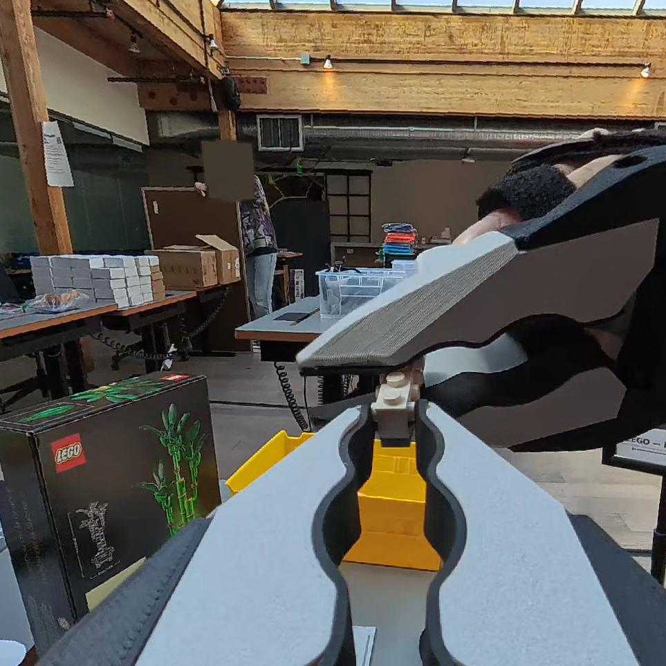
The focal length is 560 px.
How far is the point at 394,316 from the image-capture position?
0.494 feet

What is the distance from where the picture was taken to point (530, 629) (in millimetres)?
65

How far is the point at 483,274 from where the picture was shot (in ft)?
0.481

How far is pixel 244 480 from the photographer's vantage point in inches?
29.01

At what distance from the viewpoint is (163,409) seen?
0.525m

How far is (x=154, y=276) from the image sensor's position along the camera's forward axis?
3.936 metres

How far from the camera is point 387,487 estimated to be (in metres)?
0.849

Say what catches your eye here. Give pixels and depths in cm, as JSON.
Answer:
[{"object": "yellow bin", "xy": [392, 503], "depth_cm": 64.4}]

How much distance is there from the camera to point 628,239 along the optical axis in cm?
14.9

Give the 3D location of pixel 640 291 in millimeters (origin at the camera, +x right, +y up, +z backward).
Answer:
(95, 12, -168)
